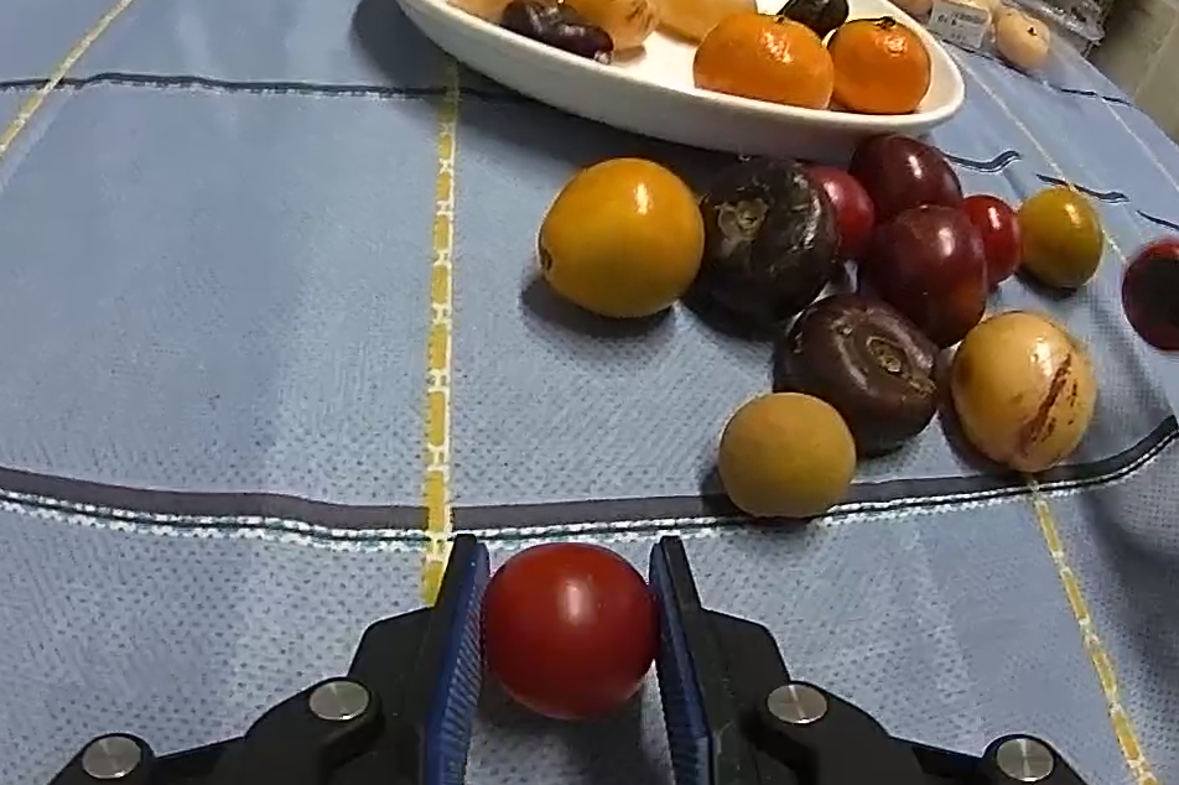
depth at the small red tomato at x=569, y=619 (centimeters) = 10.6
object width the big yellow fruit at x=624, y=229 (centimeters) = 3.7
